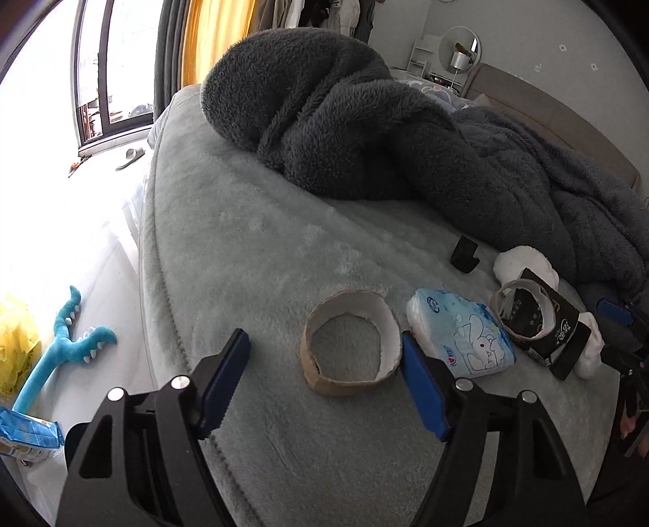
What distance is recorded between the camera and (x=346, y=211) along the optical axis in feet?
0.73

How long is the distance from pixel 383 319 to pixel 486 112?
1.735 feet

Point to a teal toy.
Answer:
(61, 349)

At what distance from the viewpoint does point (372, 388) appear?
0.11m

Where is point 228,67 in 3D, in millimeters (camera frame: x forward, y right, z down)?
(180, -96, -206)

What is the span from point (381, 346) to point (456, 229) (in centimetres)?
19.9

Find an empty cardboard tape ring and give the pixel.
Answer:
(349, 345)

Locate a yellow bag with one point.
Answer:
(16, 341)

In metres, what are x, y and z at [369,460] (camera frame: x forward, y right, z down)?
(0.083, 0.020, 0.083)

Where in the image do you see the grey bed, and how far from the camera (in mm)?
[252,251], 159 mm

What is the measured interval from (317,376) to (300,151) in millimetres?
175

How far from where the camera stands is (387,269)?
0.17 m

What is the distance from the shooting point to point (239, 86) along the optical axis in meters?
0.19

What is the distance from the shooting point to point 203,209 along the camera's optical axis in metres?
0.19

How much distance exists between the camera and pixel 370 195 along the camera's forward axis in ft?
0.81

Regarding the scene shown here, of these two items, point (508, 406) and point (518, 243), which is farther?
point (518, 243)

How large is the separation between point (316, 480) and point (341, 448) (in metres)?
0.02

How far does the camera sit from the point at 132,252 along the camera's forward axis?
0.66 meters

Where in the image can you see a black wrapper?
[564, 324]

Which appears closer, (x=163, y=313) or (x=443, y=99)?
(x=163, y=313)

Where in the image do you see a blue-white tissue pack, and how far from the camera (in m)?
(463, 337), 0.122 m

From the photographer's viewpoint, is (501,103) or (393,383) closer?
(393,383)

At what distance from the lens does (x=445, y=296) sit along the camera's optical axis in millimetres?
144
